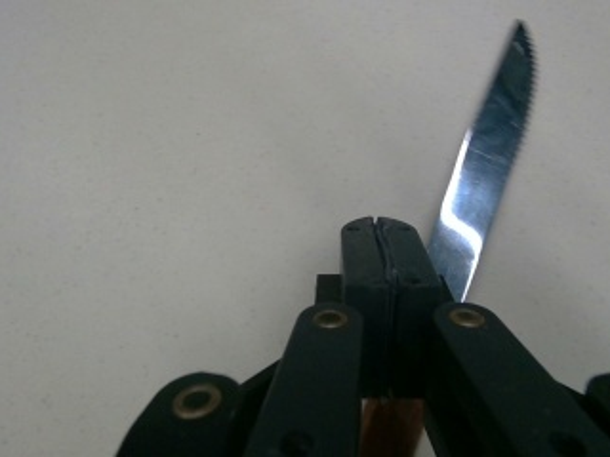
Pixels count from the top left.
Prompt: Which lies at a shorter distance from the camera: the spot at (x=365, y=292) or the spot at (x=513, y=258)?
Response: the spot at (x=365, y=292)

Prompt: Calculate the distance from the serrated blade seen at (x=492, y=172) to the spot at (x=591, y=267).
Response: approximately 1.5 inches

Prompt: in the picture how much farther away the spot at (x=105, y=29) is than the spot at (x=162, y=227)
Response: approximately 1.1 inches

Prompt: How far away from the viewer does the serrated blade seen at (x=492, y=172) sit?
Response: approximately 4.6 inches

Prompt: Q: distance between the spot at (x=162, y=227) and the spot at (x=332, y=208)?
Response: approximately 2.0 inches

Prompt: Where along the depth axis is the spot at (x=332, y=208), counting from the camera?
Response: approximately 4.7 inches

Prompt: How far do you reckon the spot at (x=365, y=292) is from the spot at (x=513, y=258)?
Response: approximately 2.3 inches

